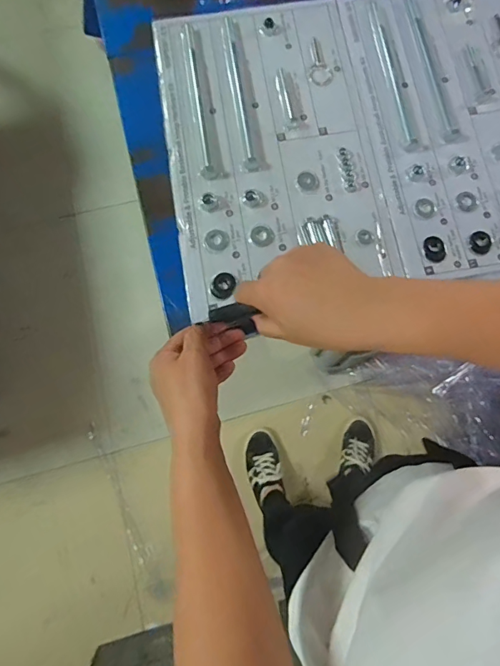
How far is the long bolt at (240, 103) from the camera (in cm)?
53.5
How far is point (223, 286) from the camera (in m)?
0.470
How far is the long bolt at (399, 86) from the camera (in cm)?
55.0
